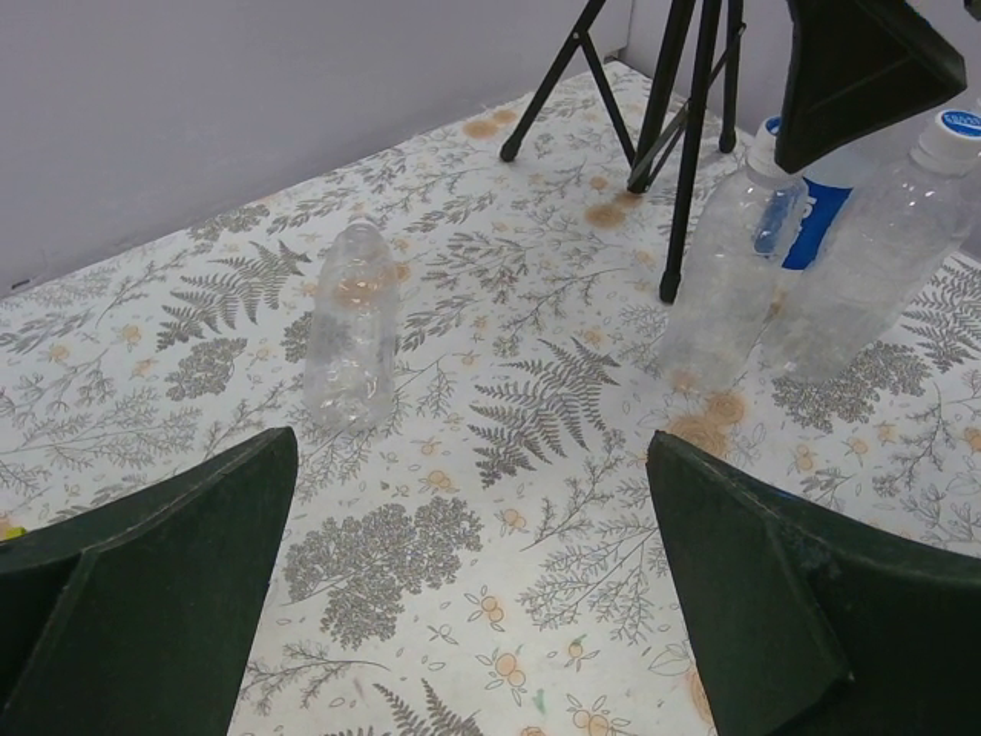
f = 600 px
Operator: Measuring the bottle at [908, 221]'s sideways offset from the gripper along the camera's left-to-right axis, is it negative or positive?
(A) negative
(B) positive
Robot: (B)
Operator: If someone looks at this photo as it is, which side, right or left, should they search for the bottle at [908, 221]?
(A) left
(B) right
Robot: (B)
